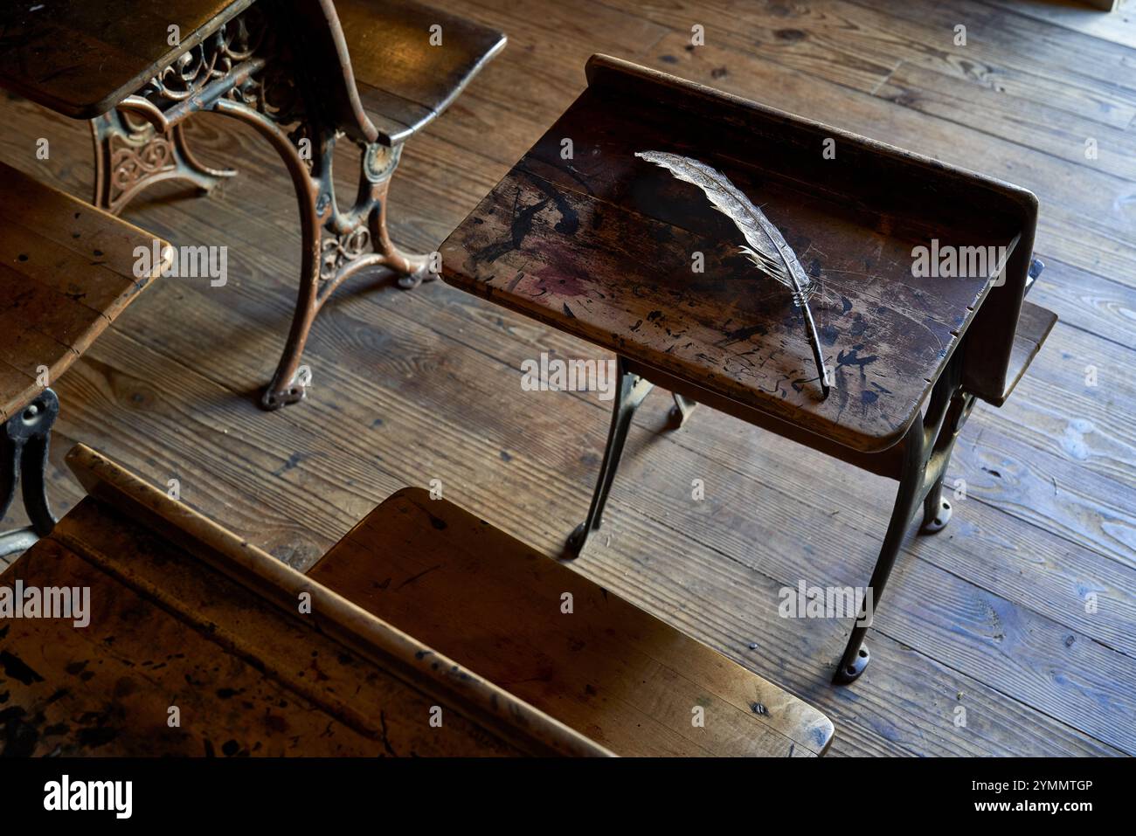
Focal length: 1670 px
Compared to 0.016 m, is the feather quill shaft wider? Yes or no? Yes.
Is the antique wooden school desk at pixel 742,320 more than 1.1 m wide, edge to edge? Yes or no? No.
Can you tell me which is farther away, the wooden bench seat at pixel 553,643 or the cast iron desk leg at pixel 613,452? cast iron desk leg
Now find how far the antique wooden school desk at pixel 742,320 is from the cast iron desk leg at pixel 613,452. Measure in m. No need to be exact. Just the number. 0.5
